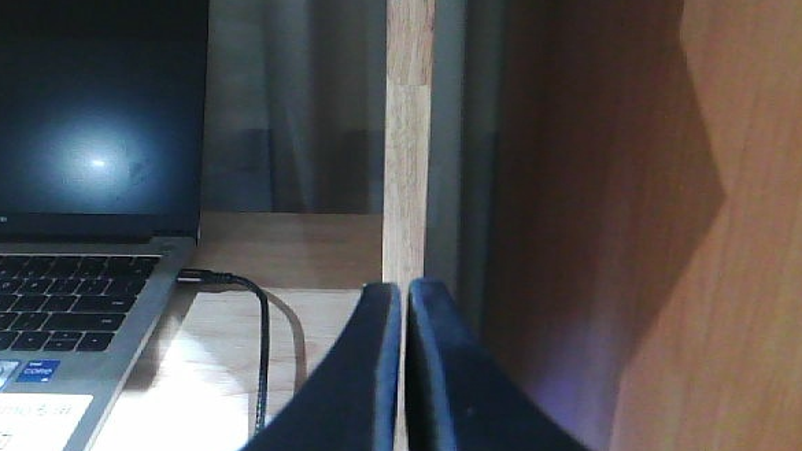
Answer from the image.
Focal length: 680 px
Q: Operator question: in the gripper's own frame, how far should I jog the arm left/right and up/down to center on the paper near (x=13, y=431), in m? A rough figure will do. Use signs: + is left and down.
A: [+0.19, +0.18]
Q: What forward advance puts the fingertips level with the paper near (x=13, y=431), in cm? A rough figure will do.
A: 17
